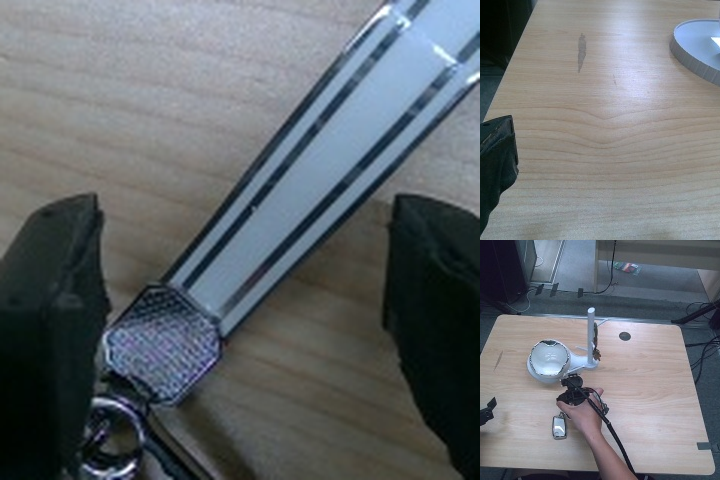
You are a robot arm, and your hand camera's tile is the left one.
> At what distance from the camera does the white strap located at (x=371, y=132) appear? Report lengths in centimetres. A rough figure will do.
9
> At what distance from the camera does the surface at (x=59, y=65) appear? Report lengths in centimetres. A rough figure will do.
11
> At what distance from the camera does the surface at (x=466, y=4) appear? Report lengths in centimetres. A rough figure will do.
9
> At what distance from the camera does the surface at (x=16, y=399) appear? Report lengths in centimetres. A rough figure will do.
7
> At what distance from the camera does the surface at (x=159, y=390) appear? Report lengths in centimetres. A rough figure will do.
10
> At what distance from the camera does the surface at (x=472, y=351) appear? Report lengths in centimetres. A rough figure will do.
7
